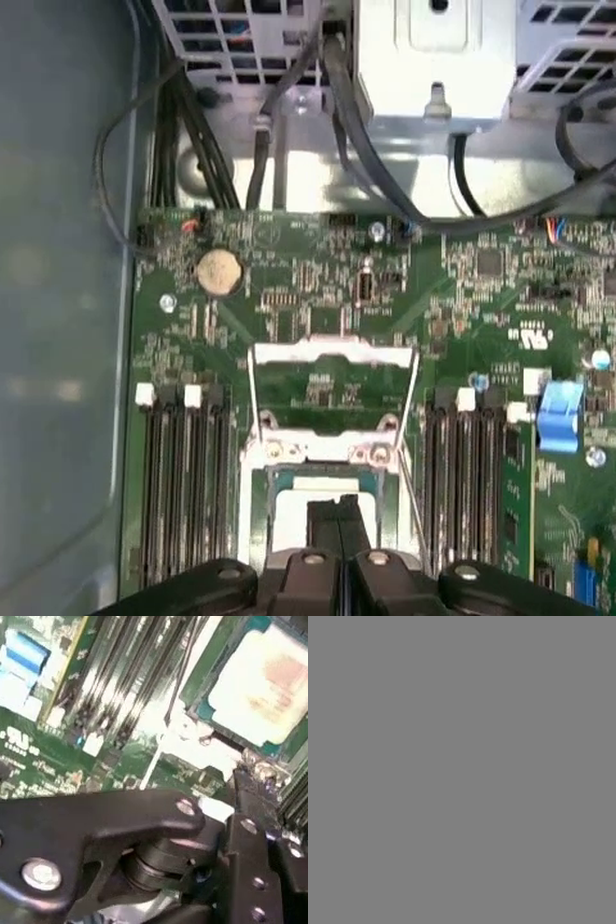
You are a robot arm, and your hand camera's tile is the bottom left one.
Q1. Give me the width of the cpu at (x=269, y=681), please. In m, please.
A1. Around 0.05 m

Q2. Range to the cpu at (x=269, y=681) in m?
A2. Around 0.19 m

